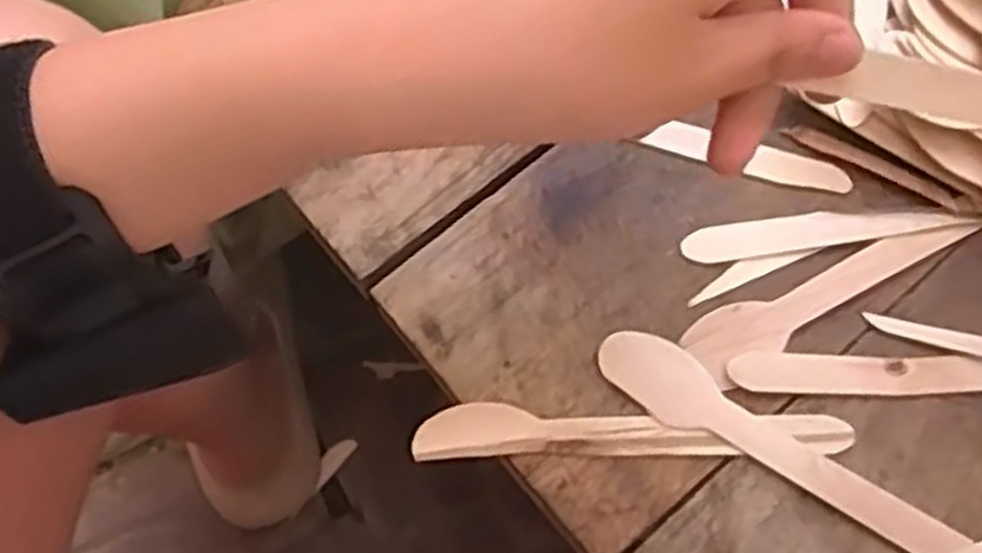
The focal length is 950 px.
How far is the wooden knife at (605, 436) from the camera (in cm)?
33.9
